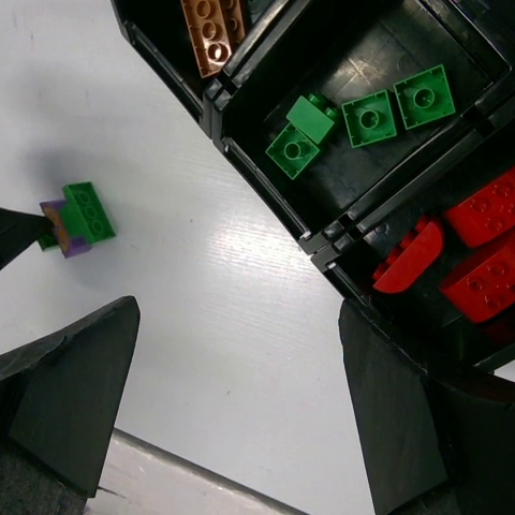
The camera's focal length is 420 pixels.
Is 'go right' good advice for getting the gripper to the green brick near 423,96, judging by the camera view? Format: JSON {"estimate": "yes"}
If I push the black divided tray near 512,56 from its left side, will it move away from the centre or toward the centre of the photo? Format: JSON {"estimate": "away from the centre"}
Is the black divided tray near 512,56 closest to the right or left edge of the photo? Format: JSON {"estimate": "right"}
